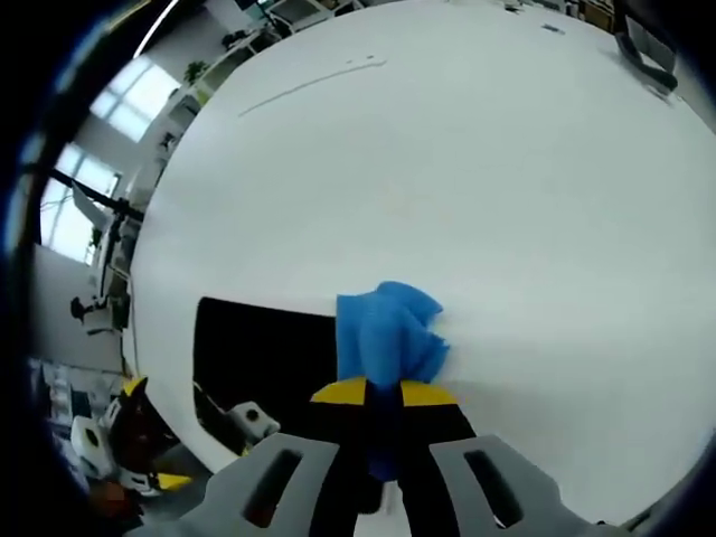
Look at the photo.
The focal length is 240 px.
Question: Any idea how far the soft blue cloth seen at (386, 335) is from point (500, 205)?
A) 1 inch
B) 5 inches
C) 3 inches
Answer: B

Question: The soft blue cloth seen at (386, 335): more than 7.9 inches from the lens or not?
A) No
B) Yes
Answer: A

Question: How far does the camera sit from point (302, 300)?
A) 7 inches
B) 12 inches
Answer: A

Question: i need the depth for point (497, 206)
A) 4 inches
B) 6 inches
Answer: B

Question: Point (406, 276) — depth?
A) 4 inches
B) 6 inches
C) 3 inches
Answer: B

Question: From the camera, how far is point (242, 194)?
A) 9 inches
B) 13 inches
Answer: A

